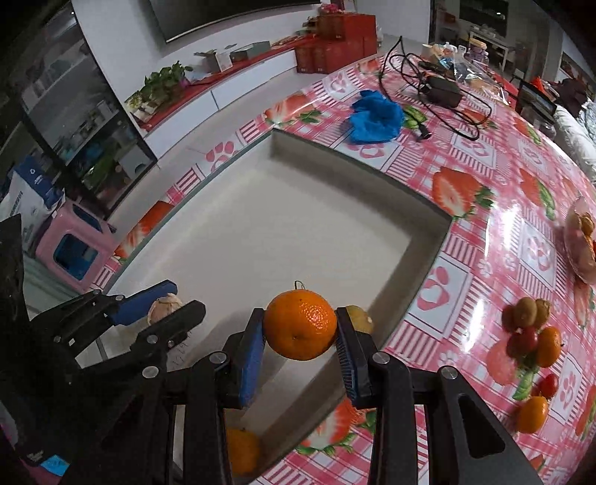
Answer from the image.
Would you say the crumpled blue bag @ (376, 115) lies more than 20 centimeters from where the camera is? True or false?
true
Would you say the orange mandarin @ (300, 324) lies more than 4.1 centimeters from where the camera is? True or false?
true
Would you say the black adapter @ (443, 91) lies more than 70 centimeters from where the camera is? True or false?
false
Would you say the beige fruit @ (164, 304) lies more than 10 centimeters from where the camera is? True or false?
true
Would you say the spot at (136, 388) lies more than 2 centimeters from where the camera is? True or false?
true
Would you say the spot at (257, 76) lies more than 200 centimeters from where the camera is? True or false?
false
